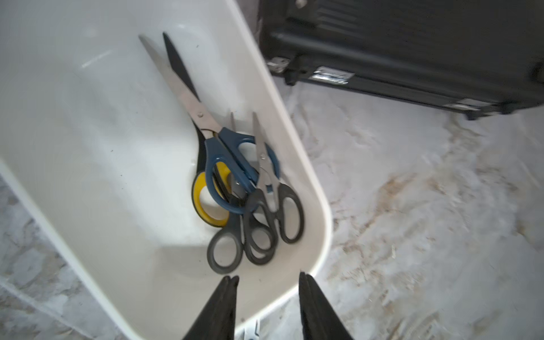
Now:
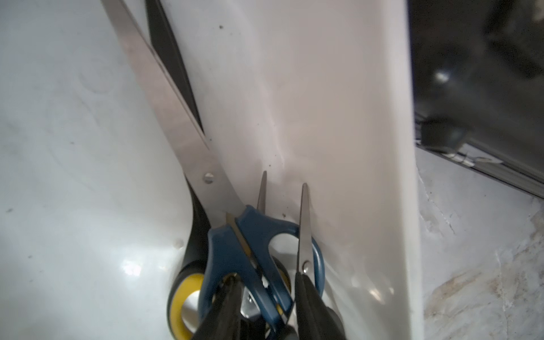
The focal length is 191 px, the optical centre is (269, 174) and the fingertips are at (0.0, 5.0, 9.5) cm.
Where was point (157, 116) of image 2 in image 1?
[173, 92]
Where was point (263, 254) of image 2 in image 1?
[236, 152]
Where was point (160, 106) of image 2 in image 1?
[174, 87]
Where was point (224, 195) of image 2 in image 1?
[210, 120]
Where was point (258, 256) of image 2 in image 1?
[234, 153]
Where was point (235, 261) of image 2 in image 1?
[221, 154]
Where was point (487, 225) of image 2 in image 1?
[404, 135]
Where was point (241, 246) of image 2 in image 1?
[222, 147]
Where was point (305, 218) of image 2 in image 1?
[257, 131]
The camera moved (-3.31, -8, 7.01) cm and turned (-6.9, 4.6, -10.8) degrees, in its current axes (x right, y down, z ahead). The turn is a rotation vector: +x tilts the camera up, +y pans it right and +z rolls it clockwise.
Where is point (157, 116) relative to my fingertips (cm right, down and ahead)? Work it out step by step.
Match in image 1: (173, 92)
Lens distortion: small, but non-square pixels can throw off triangulation
Estimated depth ≈ 7.7 cm
Right of the camera = (x - centre x) × depth / focal length = (157 - 269) × 7.7 / 191 = -4.5 cm
Down from the camera = (y - centre y) × depth / focal length = (116 - 174) × 7.7 / 191 = -2.3 cm
From the fingertips = (right, down, depth) - fingertips = (-4.5, -2.3, 7.7) - (0.0, 5.0, 9.5) = (-4.5, -7.3, -1.8) cm
If I closed now, would that point be between the fingertips? no
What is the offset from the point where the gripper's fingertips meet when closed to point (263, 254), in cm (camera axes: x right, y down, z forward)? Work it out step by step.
Match in image 1: (236, 152)
Lens distortion: small
Corrected for the turn = (236, 152) rotated by (6.9, -4.6, 10.8) degrees = (226, 120)
Disparity in y = 120 - 254 = -134 px
Pixels from centre = 120 - 174 = -54 px
Depth = (focal length × move down - pixels from centre × move ahead) / disparity = (191 × (-8) - (-54) × 7.01) / (-134) = (-1528 - (-378.54)) / (-134) = -1149.46 / (-134) = 8.6 cm
Right of the camera ≈ -0.3 cm
Down from the camera ≈ 3.4 cm
From the fingertips = (right, down, depth) - fingertips = (-0.3, 3.4, 8.6) - (0.0, 5.0, 9.5) = (-0.3, -1.6, -0.9) cm
If I closed now, would that point be between the fingertips? no
